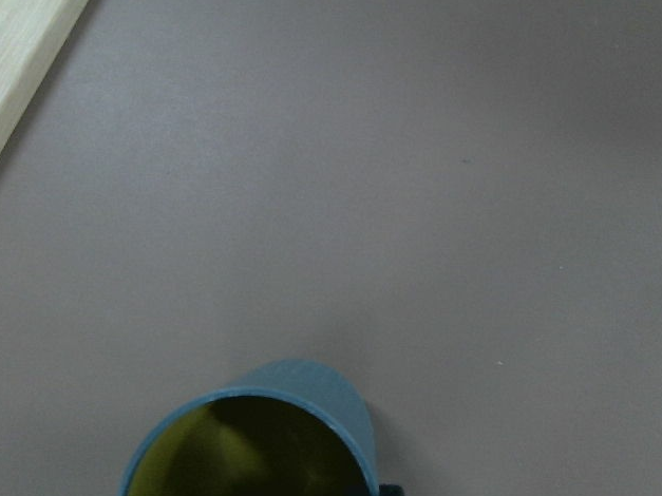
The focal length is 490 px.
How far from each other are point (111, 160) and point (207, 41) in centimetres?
9.7

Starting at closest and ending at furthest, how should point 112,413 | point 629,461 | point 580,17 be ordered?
point 629,461 < point 112,413 < point 580,17

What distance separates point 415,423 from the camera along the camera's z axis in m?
0.258

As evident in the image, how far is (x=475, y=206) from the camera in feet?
0.908

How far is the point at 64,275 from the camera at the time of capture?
28.9cm

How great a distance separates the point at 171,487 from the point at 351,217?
0.162 meters

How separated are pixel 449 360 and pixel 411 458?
5.5 cm

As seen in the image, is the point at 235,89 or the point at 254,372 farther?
the point at 235,89

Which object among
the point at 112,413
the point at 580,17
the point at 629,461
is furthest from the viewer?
the point at 580,17

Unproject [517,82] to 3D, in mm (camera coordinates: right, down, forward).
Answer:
(111, -98, 288)

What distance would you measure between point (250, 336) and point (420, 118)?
0.527 feet

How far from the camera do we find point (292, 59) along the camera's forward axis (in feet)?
0.996

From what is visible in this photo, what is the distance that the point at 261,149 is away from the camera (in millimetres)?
294

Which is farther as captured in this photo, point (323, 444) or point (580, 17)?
point (580, 17)

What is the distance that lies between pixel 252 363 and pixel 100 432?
0.303 ft

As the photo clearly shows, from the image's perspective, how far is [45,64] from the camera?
31.1 centimetres

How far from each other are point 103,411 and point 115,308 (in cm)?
5.7

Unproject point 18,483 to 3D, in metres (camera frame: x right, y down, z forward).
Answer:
(-0.173, 0.131, 0.269)

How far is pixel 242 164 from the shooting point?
0.962 feet

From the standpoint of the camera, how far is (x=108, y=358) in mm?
278

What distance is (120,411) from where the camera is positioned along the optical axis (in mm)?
272

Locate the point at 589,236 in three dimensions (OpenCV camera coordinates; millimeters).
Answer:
(142, -6, 268)

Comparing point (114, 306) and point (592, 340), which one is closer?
point (592, 340)
